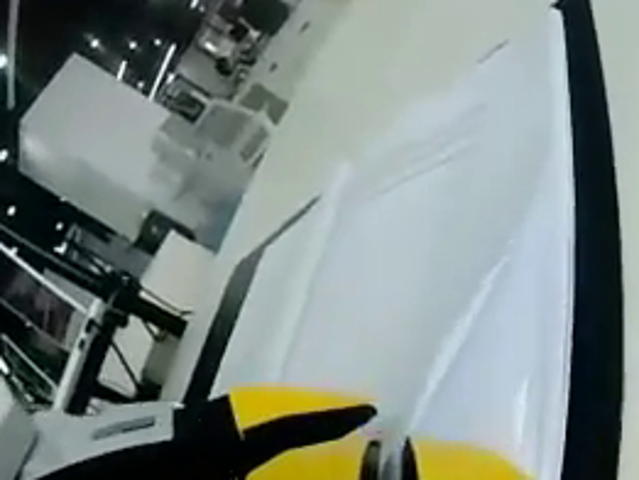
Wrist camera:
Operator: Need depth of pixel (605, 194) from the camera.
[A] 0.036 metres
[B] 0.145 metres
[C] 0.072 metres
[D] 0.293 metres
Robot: B
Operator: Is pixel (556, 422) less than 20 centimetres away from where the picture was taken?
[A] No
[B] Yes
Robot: B
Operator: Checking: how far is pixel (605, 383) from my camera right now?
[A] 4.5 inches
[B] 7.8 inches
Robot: A
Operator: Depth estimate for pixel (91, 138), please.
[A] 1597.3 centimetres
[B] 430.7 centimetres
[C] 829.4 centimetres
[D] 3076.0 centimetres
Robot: B
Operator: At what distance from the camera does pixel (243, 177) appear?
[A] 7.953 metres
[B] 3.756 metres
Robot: B
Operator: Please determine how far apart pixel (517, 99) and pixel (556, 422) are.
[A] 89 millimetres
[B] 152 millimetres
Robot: B
